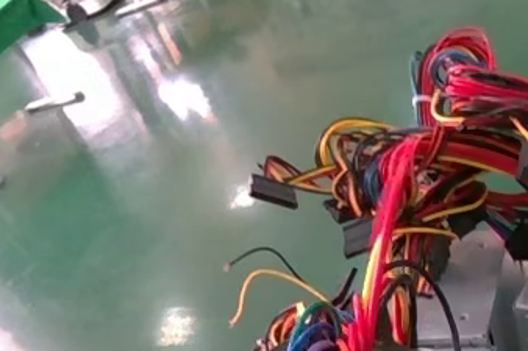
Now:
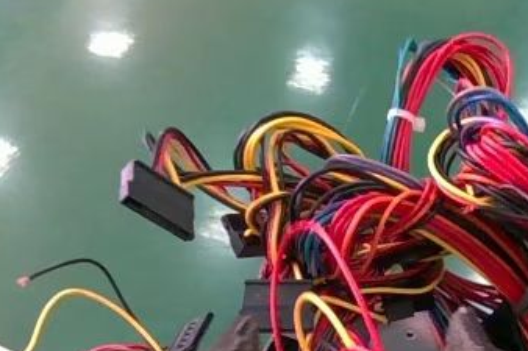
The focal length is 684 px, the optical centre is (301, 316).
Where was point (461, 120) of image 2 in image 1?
[441, 77]
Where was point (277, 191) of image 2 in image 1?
[345, 169]
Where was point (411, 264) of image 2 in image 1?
[459, 189]
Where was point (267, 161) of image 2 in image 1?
[335, 155]
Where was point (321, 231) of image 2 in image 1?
[374, 178]
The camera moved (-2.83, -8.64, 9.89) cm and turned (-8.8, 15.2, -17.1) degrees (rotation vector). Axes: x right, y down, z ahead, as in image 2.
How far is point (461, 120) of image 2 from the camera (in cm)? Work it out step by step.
In image 1: (441, 77)
Lens distortion: small
Without the rotation = (441, 77) rotated by (8.8, -15.2, 17.1) degrees = (345, -10)
Disparity in y = -10 − 120 = -130 px
Pixels from centre = -10 − 316 = -326 px
Depth = (focal length × move down − pixels from centre × move ahead) ÷ disparity = (684 × (-8.64) − (-326) × 9.89) ÷ (-130) = (-5909.76 − (-3224.14)) ÷ (-130) = -2685.62 ÷ (-130) = 20.7 cm
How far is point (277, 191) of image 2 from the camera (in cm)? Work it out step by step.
In image 1: (345, 169)
Lens distortion: small
Without the rotation = (345, 169) rotated by (8.8, -15.2, 17.1) degrees = (222, 46)
Disparity in y = 46 − 191 = -145 px
Pixels from centre = 46 − 316 = -270 px
Depth = (focal length × move down − pixels from centre × move ahead) ÷ disparity = (684 × (-8.64) − (-270) × 9.89) ÷ (-145) = (-5909.76 − (-2670.3)) ÷ (-145) = -3239.46 ÷ (-145) = 22.3 cm
